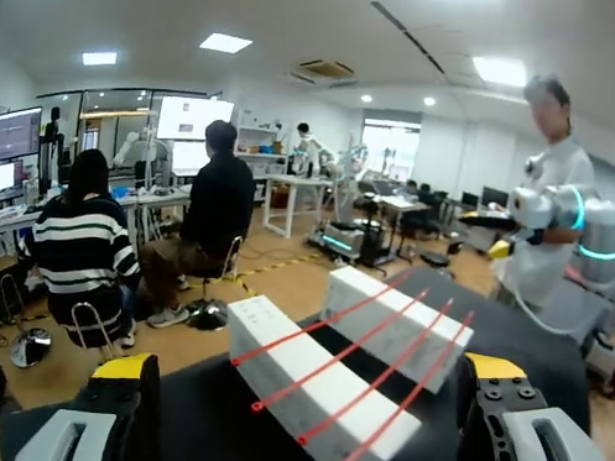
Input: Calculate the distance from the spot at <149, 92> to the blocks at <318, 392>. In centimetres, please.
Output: Roughly 608.5 centimetres in a straight line.
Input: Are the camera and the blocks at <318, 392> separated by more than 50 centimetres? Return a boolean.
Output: false
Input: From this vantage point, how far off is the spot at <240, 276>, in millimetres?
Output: The camera is 2241 millimetres from the spot at <240, 276>.
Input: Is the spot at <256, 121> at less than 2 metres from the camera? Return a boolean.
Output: false
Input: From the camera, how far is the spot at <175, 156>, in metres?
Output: Around 1.914 metres.
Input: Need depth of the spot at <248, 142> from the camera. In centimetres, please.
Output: Around 457.3 centimetres.
